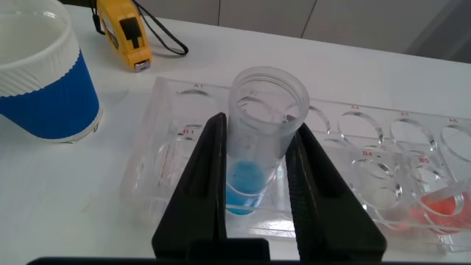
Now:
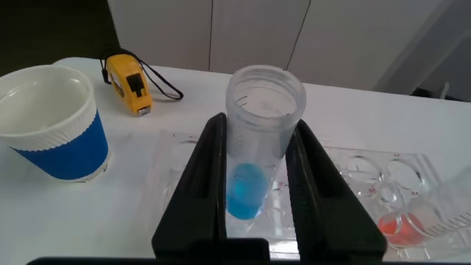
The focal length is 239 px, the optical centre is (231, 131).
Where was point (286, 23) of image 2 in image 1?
out of view
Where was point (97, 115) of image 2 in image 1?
[81, 59]
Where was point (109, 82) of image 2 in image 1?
[102, 31]
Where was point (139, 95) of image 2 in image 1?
[136, 45]
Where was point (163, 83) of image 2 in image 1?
[165, 35]
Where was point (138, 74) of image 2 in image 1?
[134, 19]
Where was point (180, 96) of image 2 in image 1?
[185, 51]
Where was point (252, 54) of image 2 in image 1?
[264, 23]
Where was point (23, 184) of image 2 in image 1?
[0, 142]
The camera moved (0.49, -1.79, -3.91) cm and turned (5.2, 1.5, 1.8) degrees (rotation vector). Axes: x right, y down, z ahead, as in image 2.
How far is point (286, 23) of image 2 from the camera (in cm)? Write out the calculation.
In image 1: out of view, so can't triangulate
Estimated depth ≈ 102.3 cm
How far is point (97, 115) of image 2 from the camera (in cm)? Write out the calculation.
In image 1: (81, 59)
Lens distortion: small
With the camera's turn undone = (81, 59) rotated by (-5.2, -1.5, -1.8) degrees = (74, 86)
Parallax in y = 86 - 115 = -29 px
Pixels from centre = 86 - 131 = -45 px
Depth = (focal length · move down - pixels from centre · move ahead) / parallax = (239 · (-1.79) - (-45) · (-3.91)) / (-29) = (-427.81 - 175.95) / (-29) = -603.76 / (-29) = 20.8 cm
